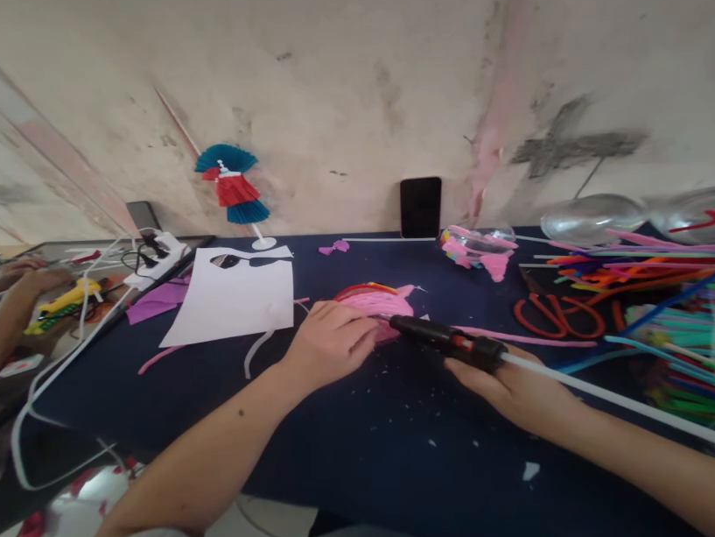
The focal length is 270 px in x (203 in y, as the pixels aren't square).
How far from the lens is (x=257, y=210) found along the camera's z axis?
560 mm

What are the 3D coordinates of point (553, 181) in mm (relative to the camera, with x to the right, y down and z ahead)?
(327, -196, 508)

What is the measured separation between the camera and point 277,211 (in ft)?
2.04

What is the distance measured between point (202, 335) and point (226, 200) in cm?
34.3

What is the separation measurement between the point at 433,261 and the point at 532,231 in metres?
0.25

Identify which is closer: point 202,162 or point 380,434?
point 380,434

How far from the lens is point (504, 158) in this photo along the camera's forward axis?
0.48 metres

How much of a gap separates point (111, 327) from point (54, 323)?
147mm

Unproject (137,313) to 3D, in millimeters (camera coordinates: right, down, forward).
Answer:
(-432, 118, 487)

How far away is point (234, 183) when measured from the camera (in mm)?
495

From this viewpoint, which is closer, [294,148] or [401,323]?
[401,323]

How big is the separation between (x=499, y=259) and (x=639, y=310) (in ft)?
0.52

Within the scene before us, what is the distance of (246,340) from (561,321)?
0.43 m

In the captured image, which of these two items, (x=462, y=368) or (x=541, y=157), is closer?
(x=462, y=368)

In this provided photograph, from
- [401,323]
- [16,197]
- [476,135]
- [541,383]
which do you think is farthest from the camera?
[16,197]

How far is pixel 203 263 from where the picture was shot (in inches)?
21.68

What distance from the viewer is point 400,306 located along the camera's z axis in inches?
13.28

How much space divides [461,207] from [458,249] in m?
0.18

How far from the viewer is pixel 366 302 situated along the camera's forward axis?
0.32 m

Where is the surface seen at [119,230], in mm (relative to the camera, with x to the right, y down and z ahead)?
(-742, -156, 755)

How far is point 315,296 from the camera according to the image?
0.47m

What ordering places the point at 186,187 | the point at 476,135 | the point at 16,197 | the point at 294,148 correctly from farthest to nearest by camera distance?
the point at 16,197 → the point at 186,187 → the point at 294,148 → the point at 476,135

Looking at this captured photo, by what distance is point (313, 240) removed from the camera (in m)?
0.64
